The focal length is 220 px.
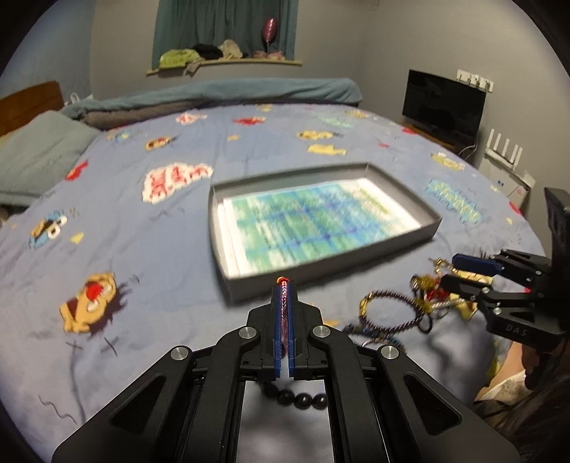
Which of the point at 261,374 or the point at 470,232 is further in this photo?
the point at 470,232

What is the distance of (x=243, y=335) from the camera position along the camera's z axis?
2.84 inches

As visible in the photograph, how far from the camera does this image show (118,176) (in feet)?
1.302

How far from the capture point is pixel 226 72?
1689mm

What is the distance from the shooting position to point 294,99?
106.4 centimetres

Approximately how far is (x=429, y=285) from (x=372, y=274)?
0.248 ft

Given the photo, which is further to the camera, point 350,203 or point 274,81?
point 274,81

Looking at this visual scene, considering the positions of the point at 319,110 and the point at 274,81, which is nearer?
the point at 319,110

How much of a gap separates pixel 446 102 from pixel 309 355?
177.3cm

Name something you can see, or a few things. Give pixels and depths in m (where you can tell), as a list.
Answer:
- black screen (442, 103): 1.059 m
- white router (502, 157)

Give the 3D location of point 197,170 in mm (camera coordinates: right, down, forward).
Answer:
(-181, -134, 415)

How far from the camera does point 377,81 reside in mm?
1692

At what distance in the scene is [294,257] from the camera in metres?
0.250

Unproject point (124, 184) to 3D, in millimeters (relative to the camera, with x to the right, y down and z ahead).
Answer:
(-347, -111, 370)

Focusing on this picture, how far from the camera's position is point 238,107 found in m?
0.960

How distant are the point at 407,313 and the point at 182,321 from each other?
22.8 centimetres

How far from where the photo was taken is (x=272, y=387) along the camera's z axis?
0.145 metres

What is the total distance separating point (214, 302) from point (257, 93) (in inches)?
45.78
